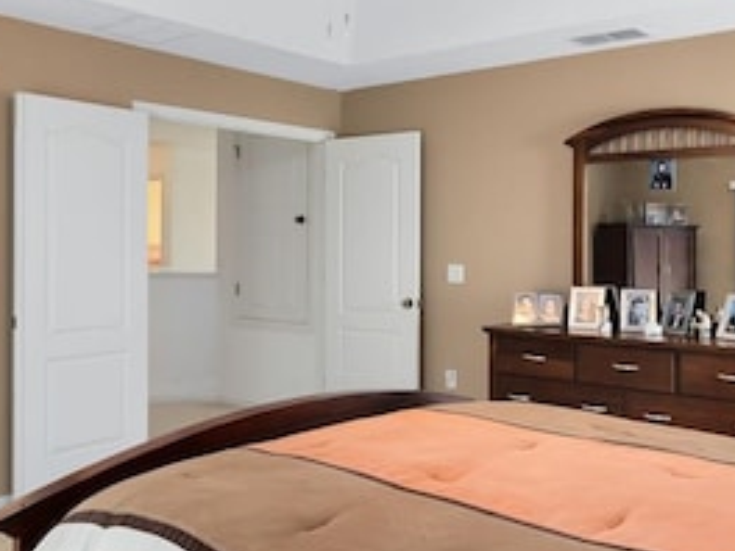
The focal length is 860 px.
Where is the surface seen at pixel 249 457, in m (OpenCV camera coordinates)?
(-0.26, 0.40, 1.90)

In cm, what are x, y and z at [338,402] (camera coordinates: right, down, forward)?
(-9, 37, 256)

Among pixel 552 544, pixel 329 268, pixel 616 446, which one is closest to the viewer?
pixel 552 544

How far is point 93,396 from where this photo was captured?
438 centimetres

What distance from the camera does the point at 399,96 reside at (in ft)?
18.5

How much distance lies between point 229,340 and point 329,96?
2161 millimetres

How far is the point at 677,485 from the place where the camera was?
1.77m

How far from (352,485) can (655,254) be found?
3251mm

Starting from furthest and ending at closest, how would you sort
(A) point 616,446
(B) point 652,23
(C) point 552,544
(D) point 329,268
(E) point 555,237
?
(D) point 329,268 → (E) point 555,237 → (B) point 652,23 → (A) point 616,446 → (C) point 552,544

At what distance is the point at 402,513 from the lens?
1.55m

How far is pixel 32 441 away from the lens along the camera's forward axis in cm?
412

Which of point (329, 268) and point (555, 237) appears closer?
point (555, 237)

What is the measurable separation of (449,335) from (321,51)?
1.91m

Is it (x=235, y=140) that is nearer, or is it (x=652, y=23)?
(x=652, y=23)

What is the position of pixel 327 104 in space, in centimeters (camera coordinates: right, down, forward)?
(-28, -119, 587)

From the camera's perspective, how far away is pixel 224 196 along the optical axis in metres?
6.94

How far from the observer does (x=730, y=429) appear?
3.86m

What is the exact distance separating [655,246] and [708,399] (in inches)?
37.1

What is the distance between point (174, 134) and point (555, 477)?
6.10 m

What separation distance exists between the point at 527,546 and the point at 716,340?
3.03 meters

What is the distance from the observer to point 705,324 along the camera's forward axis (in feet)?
13.8

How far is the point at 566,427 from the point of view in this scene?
230 centimetres

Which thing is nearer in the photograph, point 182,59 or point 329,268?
point 182,59
